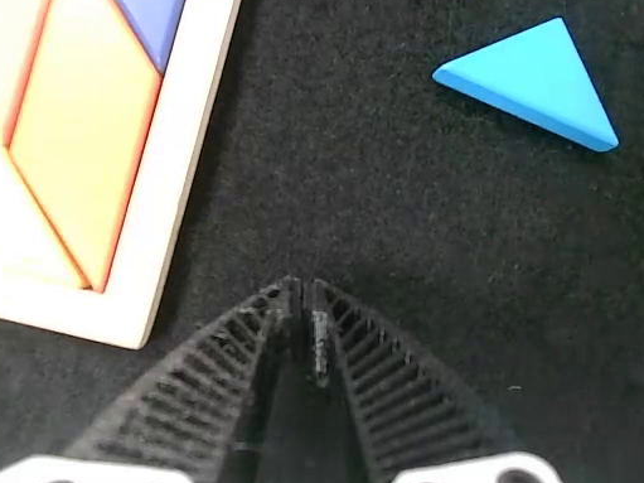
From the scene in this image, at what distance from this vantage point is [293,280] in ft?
0.43

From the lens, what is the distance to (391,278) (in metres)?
0.14

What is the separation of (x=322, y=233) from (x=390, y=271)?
0.02 metres

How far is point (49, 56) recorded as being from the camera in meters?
0.13

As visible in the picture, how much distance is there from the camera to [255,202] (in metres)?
0.13

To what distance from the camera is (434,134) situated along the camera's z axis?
0.448ft

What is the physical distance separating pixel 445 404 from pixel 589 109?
8.3cm

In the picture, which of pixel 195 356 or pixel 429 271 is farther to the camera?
pixel 429 271

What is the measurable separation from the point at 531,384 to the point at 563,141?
0.195 ft

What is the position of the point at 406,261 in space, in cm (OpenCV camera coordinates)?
(2.0, 0.5, 13.6)

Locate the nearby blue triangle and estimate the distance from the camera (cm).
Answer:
(534, 86), 13.2 cm

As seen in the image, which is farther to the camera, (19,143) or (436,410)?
(19,143)

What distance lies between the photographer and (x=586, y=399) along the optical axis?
0.456 feet

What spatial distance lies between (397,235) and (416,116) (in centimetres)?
2.9

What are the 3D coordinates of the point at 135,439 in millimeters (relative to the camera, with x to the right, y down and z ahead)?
(-27, 29, 87)

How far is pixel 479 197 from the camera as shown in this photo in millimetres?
137

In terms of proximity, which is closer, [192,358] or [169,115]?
[192,358]

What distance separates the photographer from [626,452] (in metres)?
0.14
